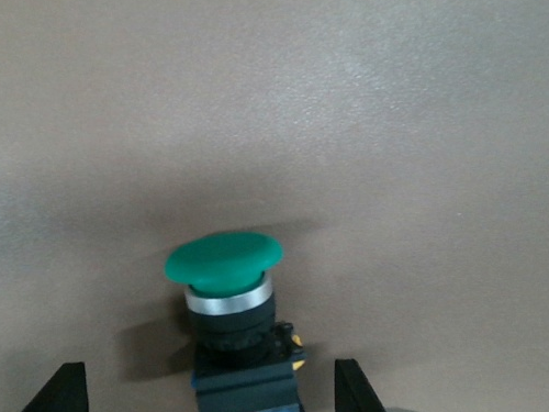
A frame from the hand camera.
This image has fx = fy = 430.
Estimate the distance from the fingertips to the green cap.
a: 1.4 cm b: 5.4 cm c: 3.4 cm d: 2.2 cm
b
